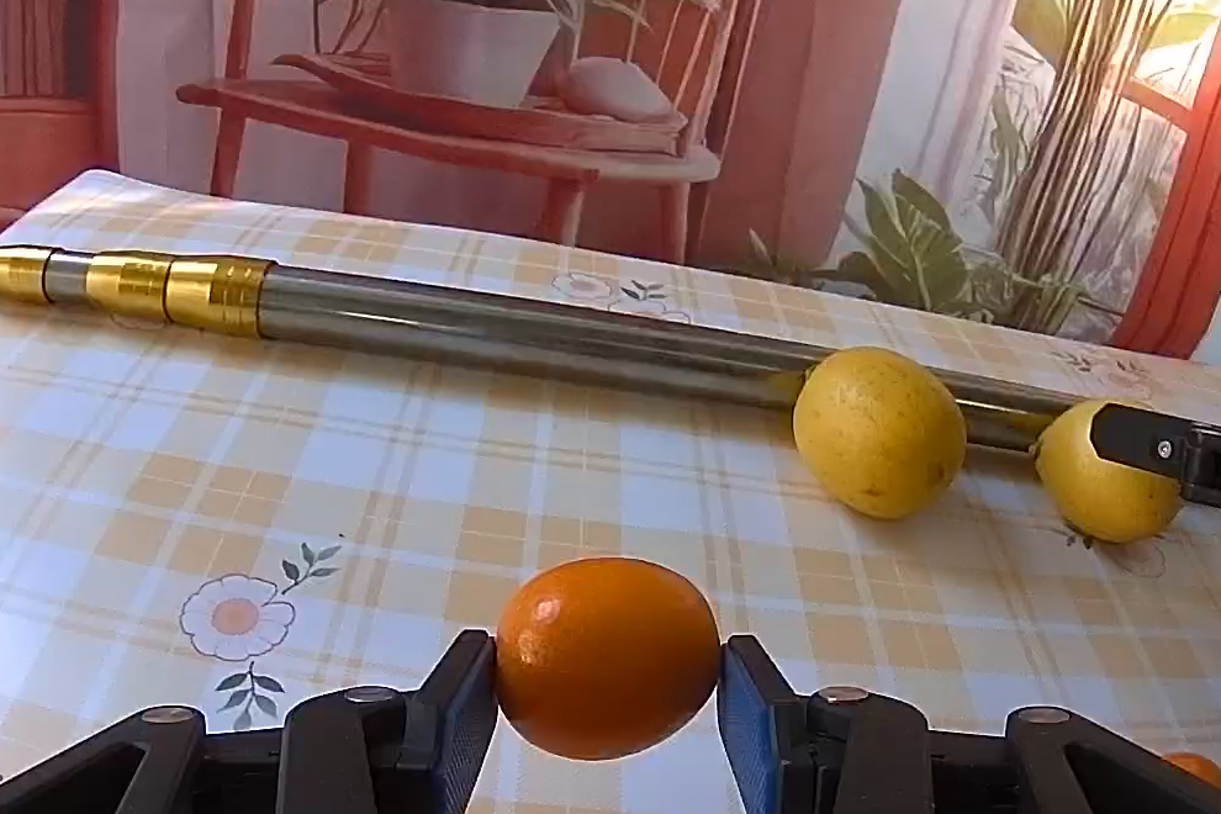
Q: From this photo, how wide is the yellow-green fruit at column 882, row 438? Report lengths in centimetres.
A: 5.9 centimetres
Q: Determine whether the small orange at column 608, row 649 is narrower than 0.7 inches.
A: no
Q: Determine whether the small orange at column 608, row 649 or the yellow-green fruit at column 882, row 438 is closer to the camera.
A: the small orange
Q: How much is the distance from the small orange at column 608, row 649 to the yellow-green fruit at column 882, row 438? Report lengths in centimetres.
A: 18.3 centimetres
